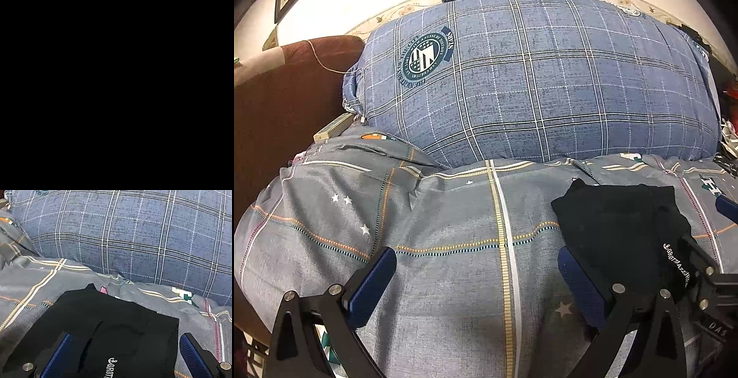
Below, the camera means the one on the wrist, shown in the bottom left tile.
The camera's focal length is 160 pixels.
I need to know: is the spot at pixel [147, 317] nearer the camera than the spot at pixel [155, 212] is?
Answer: Yes.
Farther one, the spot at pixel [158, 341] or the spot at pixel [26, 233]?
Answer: The spot at pixel [26, 233].
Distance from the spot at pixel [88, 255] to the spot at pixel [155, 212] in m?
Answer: ~0.229 metres.
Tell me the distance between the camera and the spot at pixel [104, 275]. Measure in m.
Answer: ~0.436 metres.
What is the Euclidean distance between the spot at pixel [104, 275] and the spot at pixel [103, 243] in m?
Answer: ~0.088 metres.
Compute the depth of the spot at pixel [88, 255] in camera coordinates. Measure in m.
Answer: ~0.460 metres.
